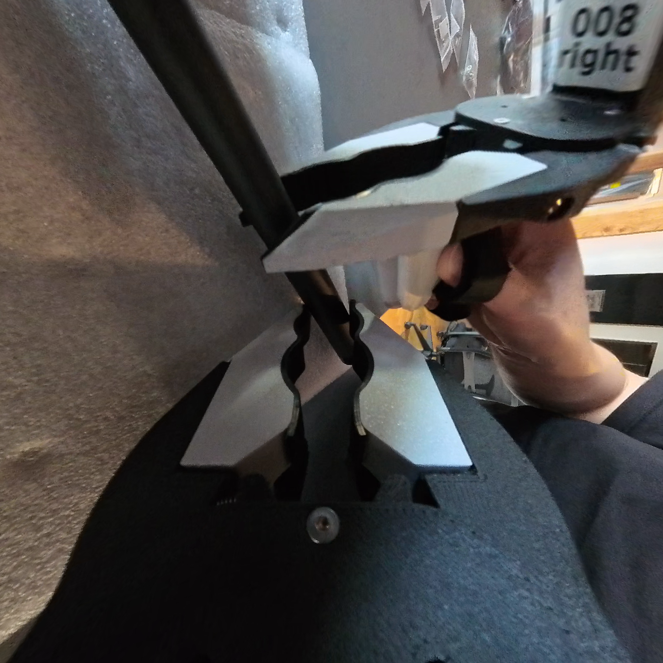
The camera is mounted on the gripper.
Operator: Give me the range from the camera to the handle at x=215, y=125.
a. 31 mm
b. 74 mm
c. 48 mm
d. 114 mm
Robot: b. 74 mm
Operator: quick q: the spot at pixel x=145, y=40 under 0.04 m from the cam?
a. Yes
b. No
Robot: b. No
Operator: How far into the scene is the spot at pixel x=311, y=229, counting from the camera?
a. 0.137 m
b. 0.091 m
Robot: b. 0.091 m
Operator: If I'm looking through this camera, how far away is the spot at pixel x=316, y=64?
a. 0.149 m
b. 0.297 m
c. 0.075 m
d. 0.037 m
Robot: a. 0.149 m
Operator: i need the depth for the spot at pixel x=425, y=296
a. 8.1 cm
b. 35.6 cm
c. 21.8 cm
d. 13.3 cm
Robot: d. 13.3 cm
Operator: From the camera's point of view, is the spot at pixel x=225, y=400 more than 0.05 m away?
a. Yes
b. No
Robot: a. Yes
